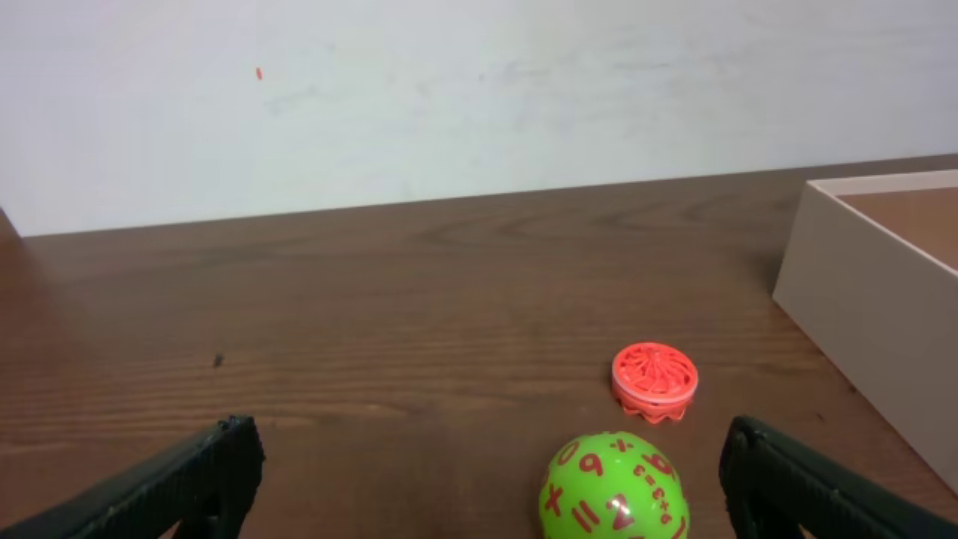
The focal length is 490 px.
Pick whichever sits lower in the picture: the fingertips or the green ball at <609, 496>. The green ball at <609, 496>.
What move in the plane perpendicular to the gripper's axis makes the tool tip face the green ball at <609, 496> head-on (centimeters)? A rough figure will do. 5 centimeters to the right, then 10 centimeters down.
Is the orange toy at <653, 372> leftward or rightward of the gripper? Right.
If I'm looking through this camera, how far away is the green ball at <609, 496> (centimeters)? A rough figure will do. 20 centimeters.
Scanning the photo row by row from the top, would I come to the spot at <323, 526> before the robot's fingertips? No.
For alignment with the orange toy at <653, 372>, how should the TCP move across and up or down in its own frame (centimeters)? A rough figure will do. 11 centimeters to the right, then 12 centimeters down.
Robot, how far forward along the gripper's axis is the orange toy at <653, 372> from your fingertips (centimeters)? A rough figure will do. 17 centimeters.
